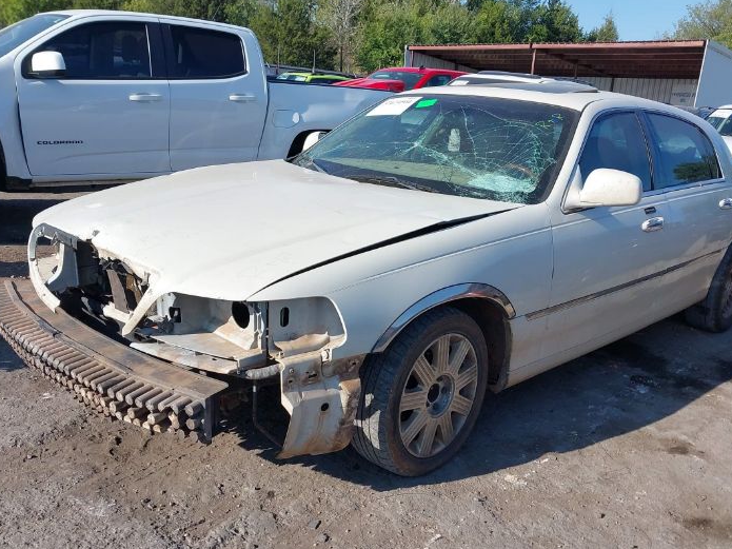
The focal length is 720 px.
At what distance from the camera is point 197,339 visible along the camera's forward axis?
9.15 ft

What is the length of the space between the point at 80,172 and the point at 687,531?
5778 mm

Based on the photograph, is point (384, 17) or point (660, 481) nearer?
point (660, 481)

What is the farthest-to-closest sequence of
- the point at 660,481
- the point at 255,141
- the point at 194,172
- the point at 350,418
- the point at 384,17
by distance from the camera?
the point at 384,17, the point at 255,141, the point at 194,172, the point at 660,481, the point at 350,418

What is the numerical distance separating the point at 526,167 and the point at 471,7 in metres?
53.3

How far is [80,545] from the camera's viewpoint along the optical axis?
266cm

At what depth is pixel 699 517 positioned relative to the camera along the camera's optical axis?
122 inches

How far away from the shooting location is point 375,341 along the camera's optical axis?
9.12 feet

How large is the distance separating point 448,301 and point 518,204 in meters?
0.74

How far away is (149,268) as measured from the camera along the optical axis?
286 cm

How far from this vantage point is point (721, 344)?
17.4 feet

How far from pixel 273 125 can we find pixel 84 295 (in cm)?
445

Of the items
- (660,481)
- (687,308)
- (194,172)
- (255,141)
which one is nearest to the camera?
(660,481)

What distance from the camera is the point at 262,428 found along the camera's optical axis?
2.77 m

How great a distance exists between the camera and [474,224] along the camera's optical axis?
3.22 m

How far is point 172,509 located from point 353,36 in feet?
137

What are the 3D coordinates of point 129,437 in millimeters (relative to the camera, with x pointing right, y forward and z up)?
(-1115, 3420, -769)

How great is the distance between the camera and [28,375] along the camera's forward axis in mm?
3992

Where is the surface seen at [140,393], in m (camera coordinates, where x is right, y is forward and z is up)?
(-0.81, 2.62, -0.43)

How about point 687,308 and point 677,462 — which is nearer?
point 677,462

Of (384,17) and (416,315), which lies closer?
(416,315)

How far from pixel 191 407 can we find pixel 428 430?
1129 mm

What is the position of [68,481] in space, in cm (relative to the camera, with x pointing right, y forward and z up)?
(-125, 305, -87)
